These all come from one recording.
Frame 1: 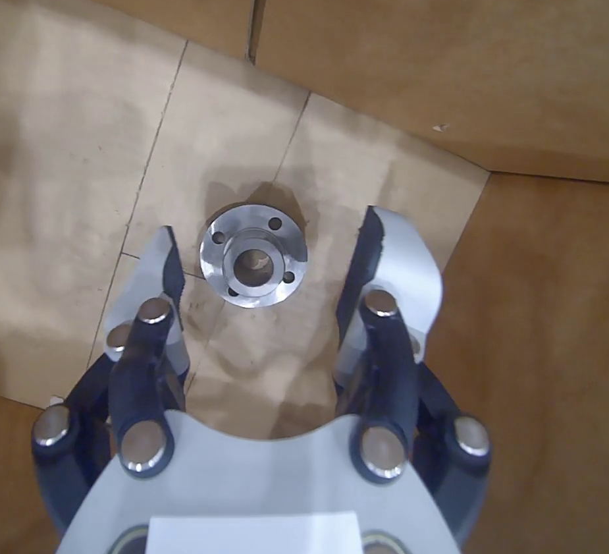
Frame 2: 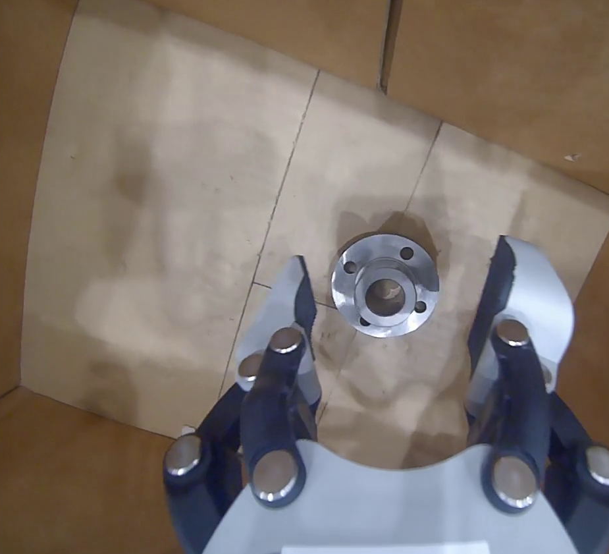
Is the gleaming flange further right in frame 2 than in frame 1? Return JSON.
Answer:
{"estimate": "yes"}
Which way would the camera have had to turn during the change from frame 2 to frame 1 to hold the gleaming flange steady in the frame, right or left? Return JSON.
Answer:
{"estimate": "left"}
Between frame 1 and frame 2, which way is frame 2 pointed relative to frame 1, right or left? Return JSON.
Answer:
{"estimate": "left"}
